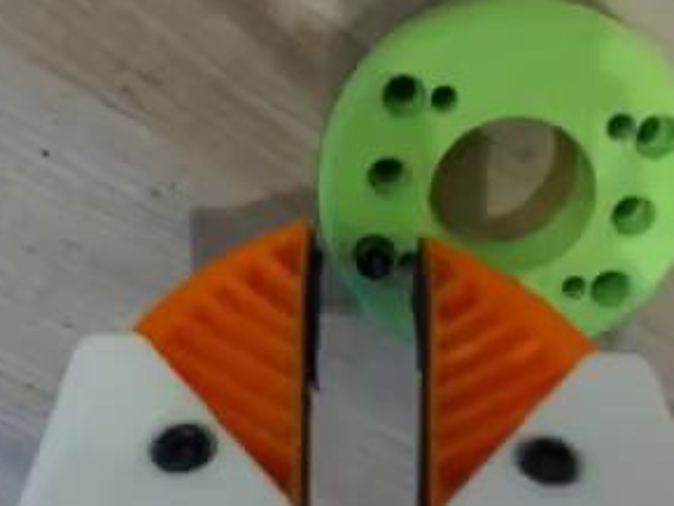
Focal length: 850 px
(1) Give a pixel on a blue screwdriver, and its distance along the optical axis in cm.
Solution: The camera can't see the blue screwdriver from here.
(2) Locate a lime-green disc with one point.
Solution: (509,178)
